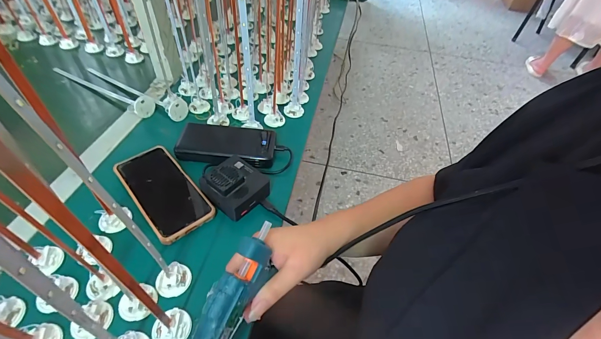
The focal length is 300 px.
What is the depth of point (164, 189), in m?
0.425
